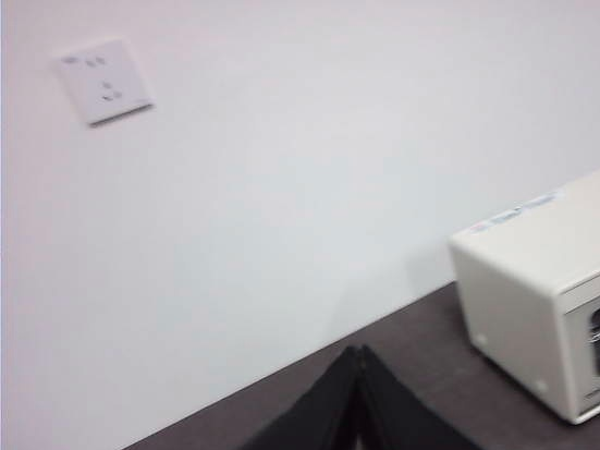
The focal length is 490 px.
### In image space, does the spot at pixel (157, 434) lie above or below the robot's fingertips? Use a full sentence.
In the image, the spot at pixel (157, 434) is below the robot's fingertips.

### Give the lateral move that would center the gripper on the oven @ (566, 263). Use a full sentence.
Seen from the wrist camera, the oven @ (566, 263) is offset from the fingertips by 21.3 cm to the right.

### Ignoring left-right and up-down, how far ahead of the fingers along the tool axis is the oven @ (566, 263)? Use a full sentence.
In the gripper's forward direction, the gap from the tips to the oven @ (566, 263) measures 37.0 cm.

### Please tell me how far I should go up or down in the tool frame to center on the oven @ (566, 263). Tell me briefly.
Shift 10.7 cm down.

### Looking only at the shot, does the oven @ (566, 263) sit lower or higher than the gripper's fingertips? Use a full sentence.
The oven @ (566, 263) is higher in the shot.

